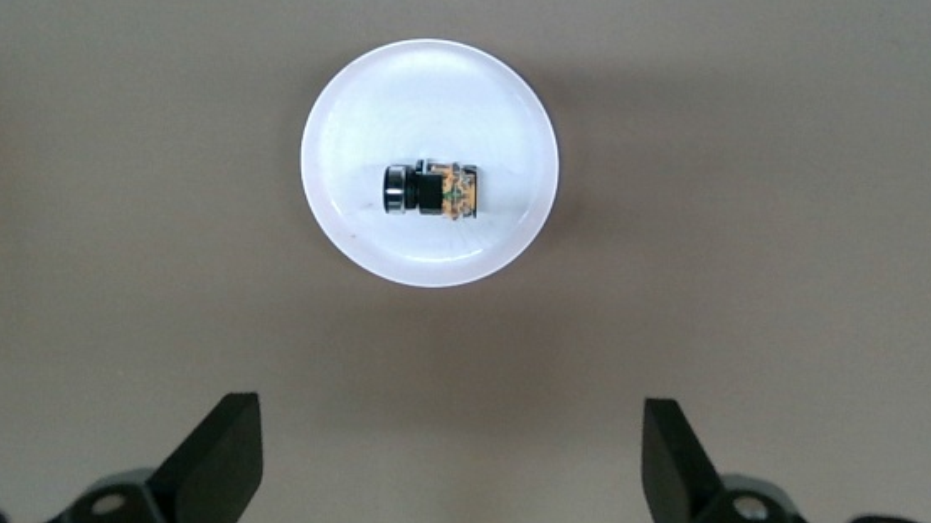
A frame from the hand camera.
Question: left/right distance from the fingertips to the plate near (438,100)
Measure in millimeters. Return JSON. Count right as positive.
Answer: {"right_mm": -31}

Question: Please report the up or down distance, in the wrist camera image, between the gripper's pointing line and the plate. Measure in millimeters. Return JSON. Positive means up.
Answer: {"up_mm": 79}

